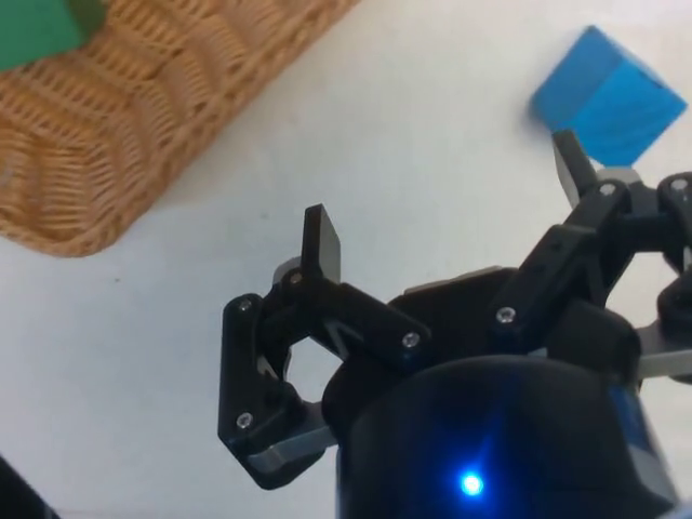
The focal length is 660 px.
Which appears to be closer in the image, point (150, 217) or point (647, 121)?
point (647, 121)

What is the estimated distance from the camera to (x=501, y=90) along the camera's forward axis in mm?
379

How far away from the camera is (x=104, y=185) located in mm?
362

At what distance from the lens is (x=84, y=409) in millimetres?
528

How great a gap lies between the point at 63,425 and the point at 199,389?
0.119 m

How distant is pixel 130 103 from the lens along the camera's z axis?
0.356 meters

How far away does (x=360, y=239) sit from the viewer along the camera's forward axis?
43.9 centimetres

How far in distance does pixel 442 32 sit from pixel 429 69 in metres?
0.021

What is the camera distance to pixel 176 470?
1.918 ft

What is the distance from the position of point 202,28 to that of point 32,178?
0.125 meters

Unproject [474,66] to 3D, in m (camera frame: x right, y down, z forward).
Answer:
(0.070, -0.115, 0.370)

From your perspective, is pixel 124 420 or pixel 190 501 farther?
pixel 190 501

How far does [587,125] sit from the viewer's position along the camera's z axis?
339mm

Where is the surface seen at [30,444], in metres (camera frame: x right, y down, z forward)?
(-0.264, 0.144, 0.551)

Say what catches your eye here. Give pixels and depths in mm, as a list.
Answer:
- blue block (611, 97): 331 mm

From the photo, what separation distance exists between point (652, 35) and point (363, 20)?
0.523ft

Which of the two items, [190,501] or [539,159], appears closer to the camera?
[539,159]

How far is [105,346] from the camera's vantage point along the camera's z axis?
0.487m
